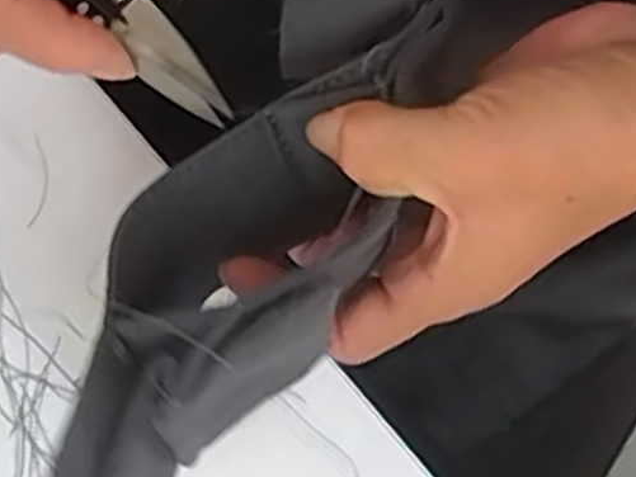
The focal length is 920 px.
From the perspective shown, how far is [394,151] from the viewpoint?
21.6 cm

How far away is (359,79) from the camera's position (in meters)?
0.241

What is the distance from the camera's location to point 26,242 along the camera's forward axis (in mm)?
310

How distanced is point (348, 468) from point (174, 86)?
0.518ft

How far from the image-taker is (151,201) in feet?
0.779

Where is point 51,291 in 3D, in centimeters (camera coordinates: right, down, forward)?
(-9.2, 1.8, 30.8)

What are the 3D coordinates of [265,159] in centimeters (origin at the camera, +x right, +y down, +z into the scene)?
(-1.5, -2.1, 24.5)

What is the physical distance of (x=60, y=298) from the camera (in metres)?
0.308

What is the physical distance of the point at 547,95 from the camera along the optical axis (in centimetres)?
21.4

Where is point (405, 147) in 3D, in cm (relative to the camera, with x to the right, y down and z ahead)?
(1.8, -2.1, 21.6)

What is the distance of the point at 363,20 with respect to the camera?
0.842 feet

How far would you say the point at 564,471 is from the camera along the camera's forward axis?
45.3 cm

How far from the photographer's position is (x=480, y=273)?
0.237m
